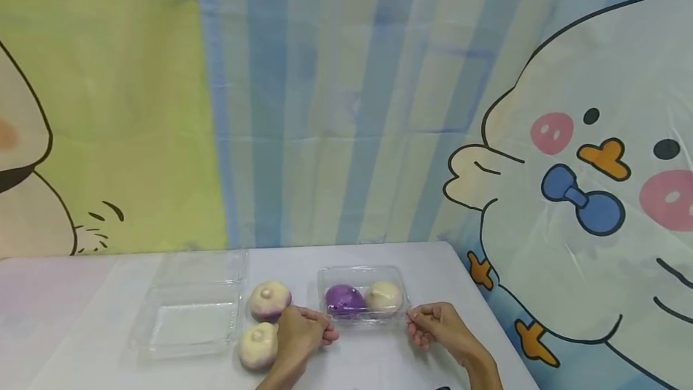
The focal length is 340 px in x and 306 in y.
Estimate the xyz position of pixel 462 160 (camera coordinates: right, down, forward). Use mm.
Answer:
(251, -84, 747)

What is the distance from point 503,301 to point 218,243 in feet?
2.083

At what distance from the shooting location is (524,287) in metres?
0.711

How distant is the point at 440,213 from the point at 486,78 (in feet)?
1.174

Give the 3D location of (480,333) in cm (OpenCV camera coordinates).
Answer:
(26.4, 30.3, 70.1)

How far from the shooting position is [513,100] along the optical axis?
0.657 m

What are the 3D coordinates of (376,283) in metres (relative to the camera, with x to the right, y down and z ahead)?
(0.059, 0.195, 0.688)

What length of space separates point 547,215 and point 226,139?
0.599 meters

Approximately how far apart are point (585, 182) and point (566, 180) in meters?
0.037

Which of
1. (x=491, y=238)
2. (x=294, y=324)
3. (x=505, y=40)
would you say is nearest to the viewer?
(x=294, y=324)

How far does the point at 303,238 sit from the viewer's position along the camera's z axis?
31.21 inches

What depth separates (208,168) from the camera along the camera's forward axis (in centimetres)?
60.9

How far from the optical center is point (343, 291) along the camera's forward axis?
2.181 ft

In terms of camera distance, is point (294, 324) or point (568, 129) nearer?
point (294, 324)

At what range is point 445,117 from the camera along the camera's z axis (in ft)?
2.197

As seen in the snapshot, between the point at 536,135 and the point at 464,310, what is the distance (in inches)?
16.52

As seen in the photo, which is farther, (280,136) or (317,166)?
(317,166)

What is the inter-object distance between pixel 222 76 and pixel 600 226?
63.5 centimetres

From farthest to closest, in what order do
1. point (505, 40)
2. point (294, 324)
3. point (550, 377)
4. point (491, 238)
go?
point (491, 238) > point (550, 377) > point (505, 40) > point (294, 324)

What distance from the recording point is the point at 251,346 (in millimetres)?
557

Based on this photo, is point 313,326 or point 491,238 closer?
point 313,326

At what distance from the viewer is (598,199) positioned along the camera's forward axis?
0.555 meters

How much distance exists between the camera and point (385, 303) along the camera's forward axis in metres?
0.658
